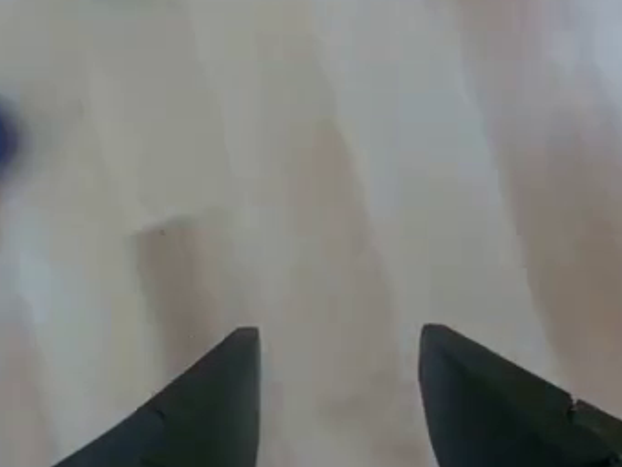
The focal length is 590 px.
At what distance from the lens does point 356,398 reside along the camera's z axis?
20.2 cm

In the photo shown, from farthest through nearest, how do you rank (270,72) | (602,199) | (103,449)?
(270,72) > (602,199) > (103,449)

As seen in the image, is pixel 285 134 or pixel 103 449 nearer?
pixel 103 449

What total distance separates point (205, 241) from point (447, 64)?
10.2 cm

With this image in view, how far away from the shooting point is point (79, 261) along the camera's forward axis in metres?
0.22

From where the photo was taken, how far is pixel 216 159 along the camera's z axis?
21.1 cm

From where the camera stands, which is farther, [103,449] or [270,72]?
[270,72]

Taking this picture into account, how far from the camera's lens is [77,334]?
0.22 metres

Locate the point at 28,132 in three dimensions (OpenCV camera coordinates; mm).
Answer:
(-110, -39, 226)

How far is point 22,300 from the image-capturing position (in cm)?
22.8

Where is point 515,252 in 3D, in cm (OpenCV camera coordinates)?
(6.4, 0.6, 19.1)

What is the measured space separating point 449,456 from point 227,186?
0.458ft

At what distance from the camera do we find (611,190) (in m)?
0.18

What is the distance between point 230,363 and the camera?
3.40 inches

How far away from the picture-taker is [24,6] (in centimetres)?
22.6

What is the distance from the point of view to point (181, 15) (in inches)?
8.36

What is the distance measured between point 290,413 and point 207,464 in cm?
14.9

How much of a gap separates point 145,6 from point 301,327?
0.424 ft

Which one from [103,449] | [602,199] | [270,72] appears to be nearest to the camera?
[103,449]

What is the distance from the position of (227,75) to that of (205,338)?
0.09m

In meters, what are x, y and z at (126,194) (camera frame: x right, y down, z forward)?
(-0.069, -0.015, 0.218)

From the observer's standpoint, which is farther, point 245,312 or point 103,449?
point 245,312

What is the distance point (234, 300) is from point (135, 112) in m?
0.08
